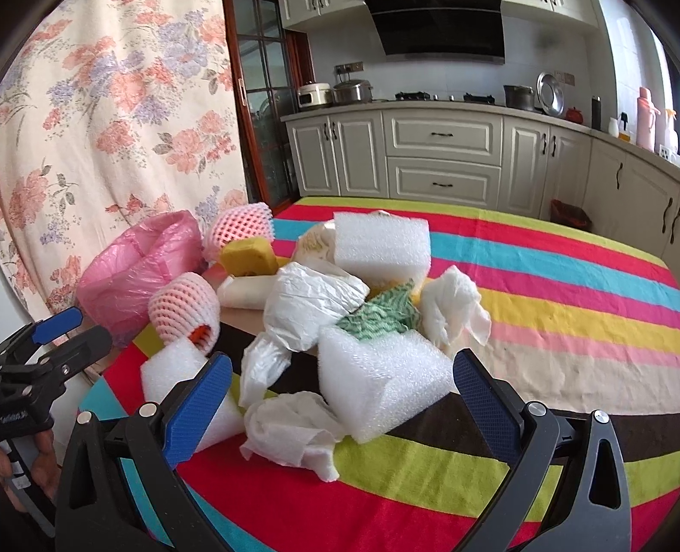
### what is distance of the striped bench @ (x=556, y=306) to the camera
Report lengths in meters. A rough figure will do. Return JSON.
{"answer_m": 0.21}

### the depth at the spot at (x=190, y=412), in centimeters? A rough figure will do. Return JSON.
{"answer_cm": 7}

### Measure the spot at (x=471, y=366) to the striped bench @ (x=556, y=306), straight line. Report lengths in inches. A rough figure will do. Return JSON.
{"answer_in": 9}

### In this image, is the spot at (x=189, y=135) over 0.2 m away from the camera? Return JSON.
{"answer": true}

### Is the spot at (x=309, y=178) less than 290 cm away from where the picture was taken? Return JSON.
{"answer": true}

